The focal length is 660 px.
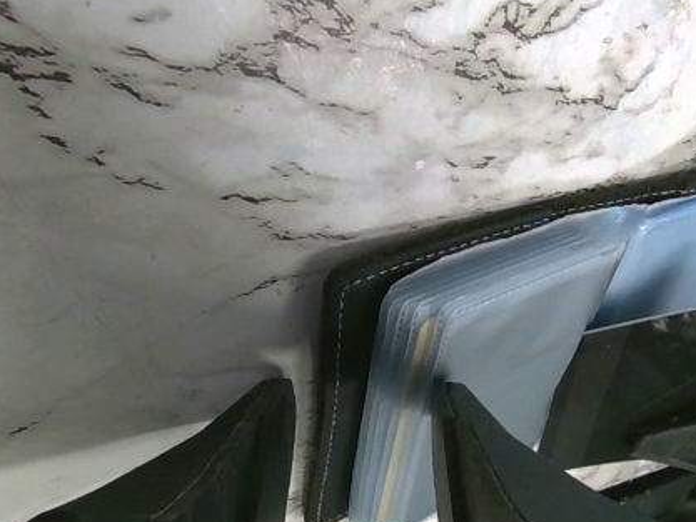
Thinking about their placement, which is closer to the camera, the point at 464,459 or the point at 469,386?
the point at 464,459

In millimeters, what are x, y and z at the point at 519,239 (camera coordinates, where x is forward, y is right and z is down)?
(147, 39, -5)

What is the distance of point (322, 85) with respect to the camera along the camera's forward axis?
107 millimetres

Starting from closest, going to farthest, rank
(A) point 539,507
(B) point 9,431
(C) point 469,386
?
(A) point 539,507
(B) point 9,431
(C) point 469,386

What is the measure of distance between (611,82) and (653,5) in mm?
16

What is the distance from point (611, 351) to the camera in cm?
18.0

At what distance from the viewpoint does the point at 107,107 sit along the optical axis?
0.10 metres

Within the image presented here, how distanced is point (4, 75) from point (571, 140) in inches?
4.23

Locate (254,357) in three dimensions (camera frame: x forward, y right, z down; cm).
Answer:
(14.0, -2.0, 2.1)

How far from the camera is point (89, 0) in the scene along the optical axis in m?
0.09

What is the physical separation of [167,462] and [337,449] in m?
0.07

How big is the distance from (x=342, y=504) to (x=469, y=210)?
3.68 inches

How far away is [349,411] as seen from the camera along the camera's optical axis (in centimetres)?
15.4

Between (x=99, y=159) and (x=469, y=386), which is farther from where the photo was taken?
(x=469, y=386)

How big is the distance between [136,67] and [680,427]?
0.639 ft

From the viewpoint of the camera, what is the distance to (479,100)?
0.405 ft

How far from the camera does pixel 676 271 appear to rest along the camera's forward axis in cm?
18.2

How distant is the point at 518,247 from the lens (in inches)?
5.70

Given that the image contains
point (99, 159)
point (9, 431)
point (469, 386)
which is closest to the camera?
point (99, 159)

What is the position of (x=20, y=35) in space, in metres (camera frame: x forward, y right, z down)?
(0.085, -0.040, -0.027)

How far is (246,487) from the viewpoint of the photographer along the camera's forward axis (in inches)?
3.89

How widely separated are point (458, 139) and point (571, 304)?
0.06 m

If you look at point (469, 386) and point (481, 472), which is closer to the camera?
point (481, 472)
